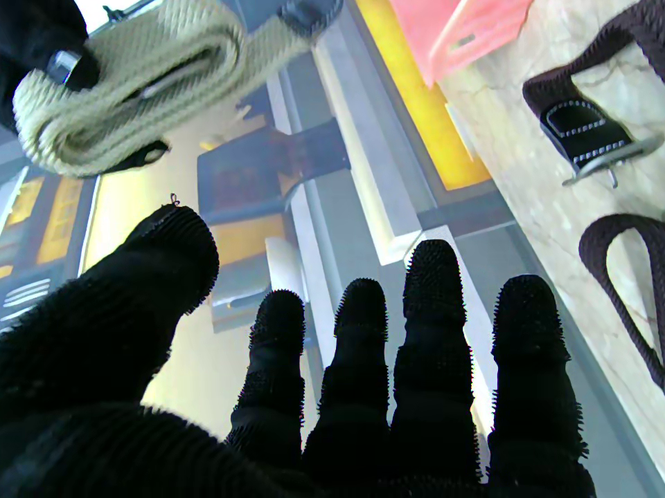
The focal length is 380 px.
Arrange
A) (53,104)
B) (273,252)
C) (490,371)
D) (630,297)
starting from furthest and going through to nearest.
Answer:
1. (273,252)
2. (490,371)
3. (630,297)
4. (53,104)

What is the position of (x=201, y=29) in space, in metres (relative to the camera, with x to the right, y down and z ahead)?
(-0.066, -0.110, 0.196)

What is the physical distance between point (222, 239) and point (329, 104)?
11.69 inches

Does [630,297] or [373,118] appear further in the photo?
[373,118]

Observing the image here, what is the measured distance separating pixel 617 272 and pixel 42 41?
15.23 inches

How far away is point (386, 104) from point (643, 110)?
1.531 ft

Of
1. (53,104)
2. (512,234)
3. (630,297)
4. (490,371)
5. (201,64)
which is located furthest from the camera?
(512,234)

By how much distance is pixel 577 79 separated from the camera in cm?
24.5

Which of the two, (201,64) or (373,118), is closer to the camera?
(201,64)

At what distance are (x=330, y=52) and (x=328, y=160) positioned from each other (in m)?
0.269

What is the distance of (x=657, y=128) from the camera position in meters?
0.191

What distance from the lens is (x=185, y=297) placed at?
7.8cm

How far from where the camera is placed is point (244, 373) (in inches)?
18.06

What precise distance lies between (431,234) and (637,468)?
0.317m

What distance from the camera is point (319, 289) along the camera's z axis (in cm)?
49.4

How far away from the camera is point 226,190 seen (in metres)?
0.620

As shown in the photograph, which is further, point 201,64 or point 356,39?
point 356,39

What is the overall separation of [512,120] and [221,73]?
29.4cm

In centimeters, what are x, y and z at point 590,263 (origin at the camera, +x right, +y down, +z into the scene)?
(15.8, 0.9, 22.5)

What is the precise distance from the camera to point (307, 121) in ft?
2.139

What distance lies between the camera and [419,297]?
0.119 m

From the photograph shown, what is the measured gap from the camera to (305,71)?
720 millimetres

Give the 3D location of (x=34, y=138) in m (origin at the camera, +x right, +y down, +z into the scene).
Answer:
(-0.147, -0.055, 0.193)
